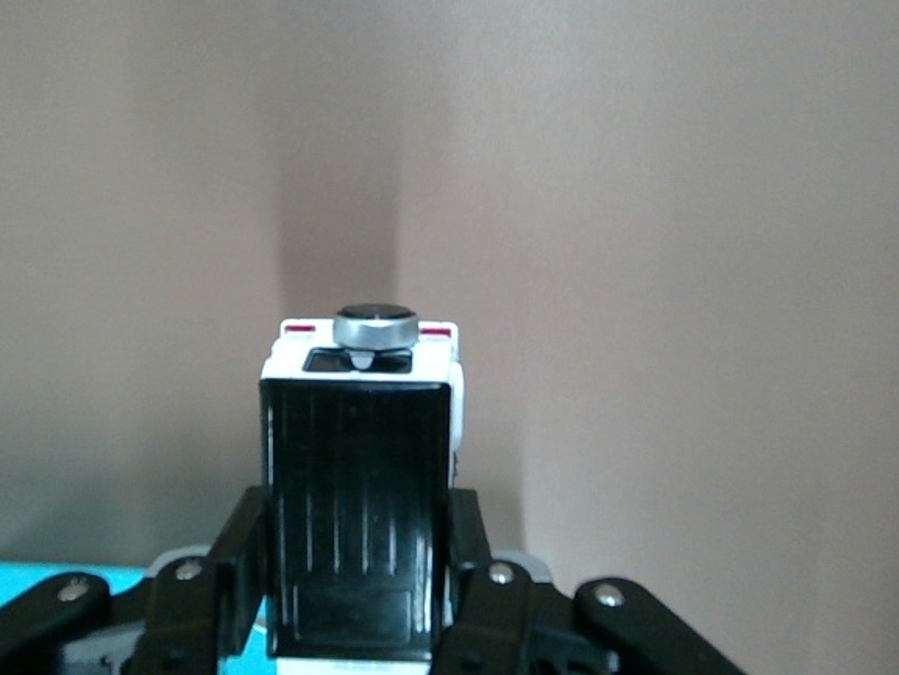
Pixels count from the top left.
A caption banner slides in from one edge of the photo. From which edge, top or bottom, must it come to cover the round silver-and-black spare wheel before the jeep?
Top
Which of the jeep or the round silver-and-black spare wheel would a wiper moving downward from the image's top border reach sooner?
The round silver-and-black spare wheel
